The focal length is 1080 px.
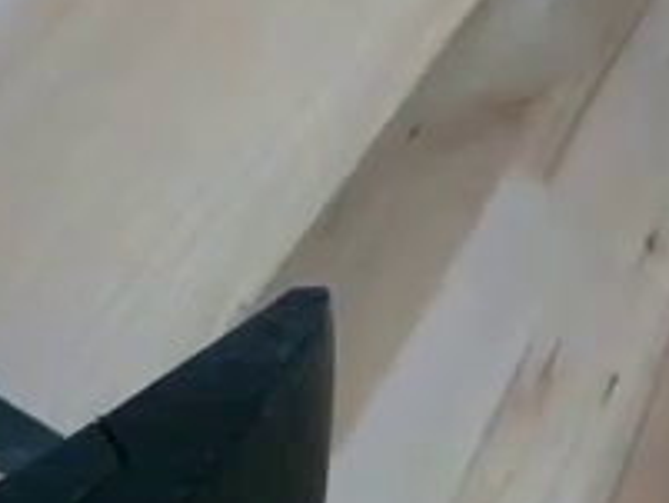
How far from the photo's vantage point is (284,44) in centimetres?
30.7

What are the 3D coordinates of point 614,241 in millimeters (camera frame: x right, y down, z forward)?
(126, -5, 477)

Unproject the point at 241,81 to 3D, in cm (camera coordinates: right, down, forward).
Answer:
(-2.5, -4.7, 29.6)

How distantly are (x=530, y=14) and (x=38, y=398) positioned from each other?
0.38 m

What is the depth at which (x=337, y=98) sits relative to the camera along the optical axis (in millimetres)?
299

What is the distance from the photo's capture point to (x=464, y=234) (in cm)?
46.5

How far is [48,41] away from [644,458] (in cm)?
27.5

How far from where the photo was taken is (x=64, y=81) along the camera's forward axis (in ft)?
0.94

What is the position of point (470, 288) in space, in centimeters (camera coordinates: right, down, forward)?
(5.8, 1.5, 45.1)

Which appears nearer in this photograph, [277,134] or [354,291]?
[277,134]

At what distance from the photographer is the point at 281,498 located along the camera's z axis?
0.09 metres

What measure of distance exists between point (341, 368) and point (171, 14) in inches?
6.67

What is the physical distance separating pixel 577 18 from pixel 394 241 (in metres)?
0.18

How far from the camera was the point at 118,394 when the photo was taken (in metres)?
0.24

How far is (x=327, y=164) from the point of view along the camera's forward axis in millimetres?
287

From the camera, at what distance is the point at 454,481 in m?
0.41

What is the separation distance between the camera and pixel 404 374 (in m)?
0.43

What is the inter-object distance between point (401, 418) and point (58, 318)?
0.19m

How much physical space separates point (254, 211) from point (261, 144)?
2.1cm
